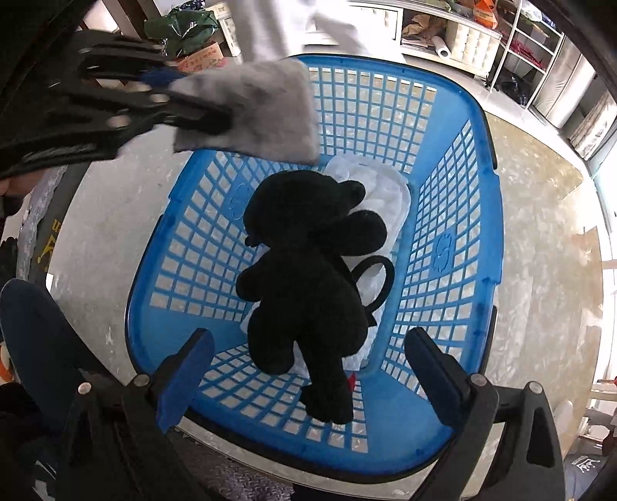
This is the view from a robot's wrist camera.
(1) So how far away from us is the spot located at (386, 193) in this picture?
Solution: The spot located at (386, 193) sits about 0.229 meters away.
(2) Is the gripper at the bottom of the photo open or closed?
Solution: It is open, with its two fingers spread apart.
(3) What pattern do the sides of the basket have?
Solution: A grid of small openings
(4) What's the distance from my viewpoint to the point at (288, 122)?
Solution: The camera is 0.113 meters from the point at (288, 122).
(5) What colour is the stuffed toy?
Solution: Black
(6) Now determine: the point at (336, 76) or the point at (311, 104), which is farther from the camera?
Solution: The point at (336, 76), I'd say.
